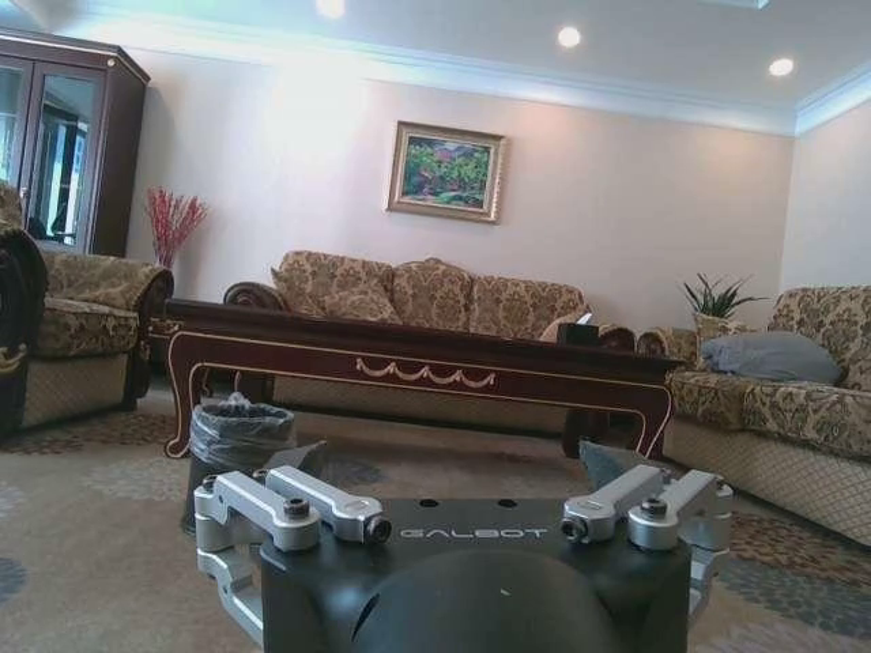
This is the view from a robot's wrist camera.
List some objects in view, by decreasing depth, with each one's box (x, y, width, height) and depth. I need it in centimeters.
1. framed painting: [387, 121, 119, 102]; 384.2 cm
2. green potted plant: [682, 273, 83, 45]; 363.4 cm
3. red decorative branches: [146, 186, 62, 82]; 362.1 cm
4. beige floral cushion: [392, 258, 80, 74]; 353.4 cm
5. floral patterned sofa: [225, 252, 409, 181]; 353.4 cm
6. beige floral cushion: [470, 276, 117, 63]; 352.2 cm
7. beige floral cushion: [272, 250, 121, 67]; 347.1 cm
8. dark wooden cabinet: [0, 30, 150, 226]; 337.4 cm
9. beige floral cushion: [324, 287, 77, 37]; 331.2 cm
10. beige floral cushion: [539, 310, 45, 33]; 311.7 cm
11. beige floral cushion: [694, 313, 60, 57]; 258.9 cm
12. beige floral cushion: [769, 286, 102, 106]; 236.4 cm
13. beige floral cushion: [42, 252, 127, 58]; 227.3 cm
14. gray pillow: [701, 332, 141, 53]; 220.7 cm
15. beige floral cushion: [668, 370, 86, 60]; 213.5 cm
16. floral patterned sofa: [0, 186, 173, 251]; 177.3 cm
17. beige floral cushion: [37, 297, 102, 61]; 174.8 cm
18. floral patterned sofa: [638, 287, 233, 257]; 171.8 cm
19. beige floral cushion: [744, 382, 127, 78]; 158.9 cm
20. black trash can: [181, 393, 114, 142]; 111.9 cm

